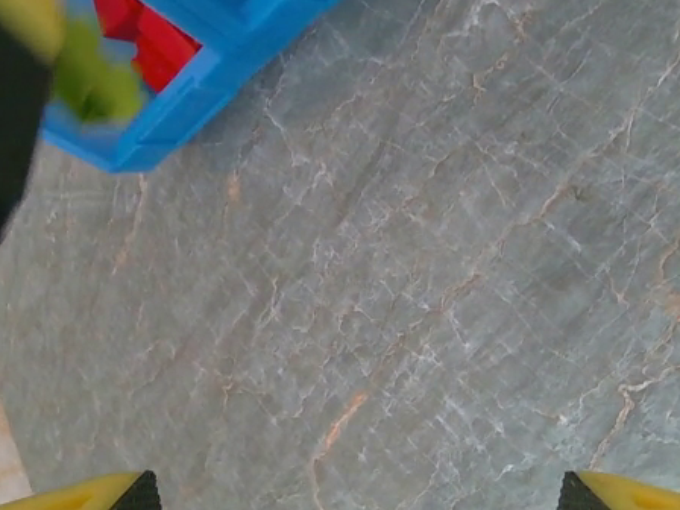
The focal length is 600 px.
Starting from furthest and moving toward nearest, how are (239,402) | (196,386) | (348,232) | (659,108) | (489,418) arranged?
(196,386) → (239,402) → (348,232) → (489,418) → (659,108)

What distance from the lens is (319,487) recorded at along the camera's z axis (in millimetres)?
398

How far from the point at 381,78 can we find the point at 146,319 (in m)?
0.30

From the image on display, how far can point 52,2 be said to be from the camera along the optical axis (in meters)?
0.13

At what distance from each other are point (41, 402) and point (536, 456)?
583mm

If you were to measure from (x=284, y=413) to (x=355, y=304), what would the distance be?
0.353 feet

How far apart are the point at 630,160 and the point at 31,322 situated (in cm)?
63.5

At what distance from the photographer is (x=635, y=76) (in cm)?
24.6

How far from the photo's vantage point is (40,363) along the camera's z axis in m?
0.66

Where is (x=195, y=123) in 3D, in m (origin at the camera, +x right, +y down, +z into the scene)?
(-0.094, -0.085, 0.390)

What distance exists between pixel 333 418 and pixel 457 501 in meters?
0.10

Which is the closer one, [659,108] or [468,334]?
[659,108]

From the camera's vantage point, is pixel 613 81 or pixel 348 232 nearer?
pixel 613 81

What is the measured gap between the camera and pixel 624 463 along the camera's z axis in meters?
0.27

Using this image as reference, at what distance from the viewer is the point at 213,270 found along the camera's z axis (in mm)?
443

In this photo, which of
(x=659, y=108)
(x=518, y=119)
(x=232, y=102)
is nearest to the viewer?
(x=659, y=108)

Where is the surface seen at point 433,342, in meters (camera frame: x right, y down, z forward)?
(0.052, 0.048, 0.326)

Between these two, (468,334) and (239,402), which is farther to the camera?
(239,402)

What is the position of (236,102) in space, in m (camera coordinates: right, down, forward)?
(-0.070, -0.103, 0.405)

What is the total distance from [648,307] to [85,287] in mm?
494

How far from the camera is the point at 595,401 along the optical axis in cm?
27.1

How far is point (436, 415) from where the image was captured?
1.083ft

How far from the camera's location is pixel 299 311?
1.279 ft
